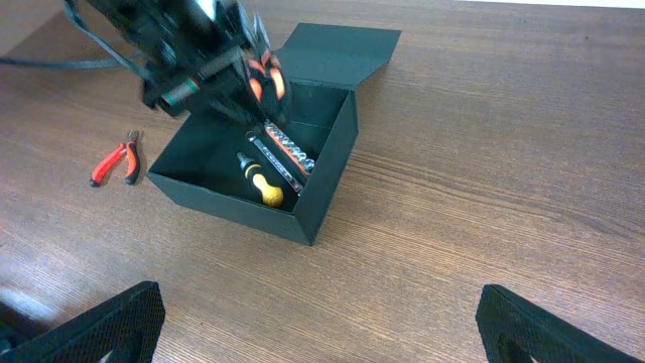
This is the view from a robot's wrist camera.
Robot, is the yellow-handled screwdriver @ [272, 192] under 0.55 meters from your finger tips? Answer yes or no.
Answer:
Yes.
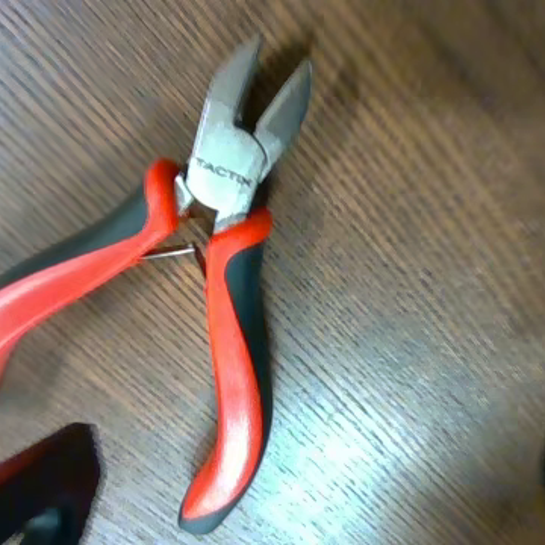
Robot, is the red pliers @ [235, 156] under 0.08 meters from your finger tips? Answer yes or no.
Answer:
Yes.
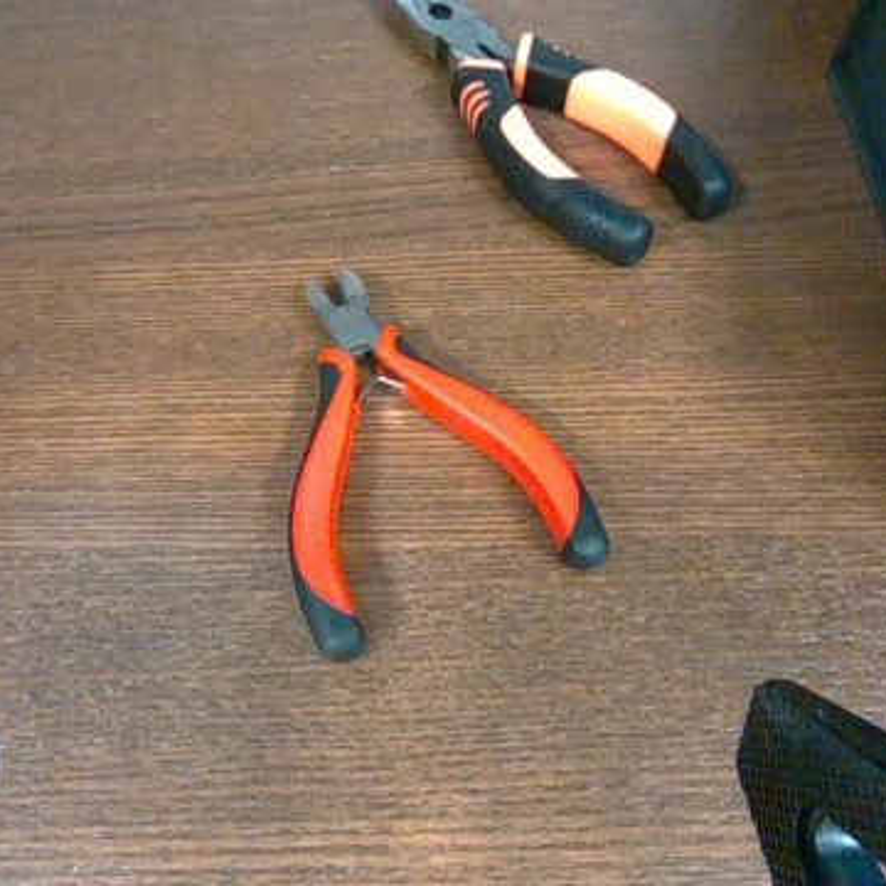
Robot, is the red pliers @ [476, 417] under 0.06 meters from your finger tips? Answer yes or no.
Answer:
No.
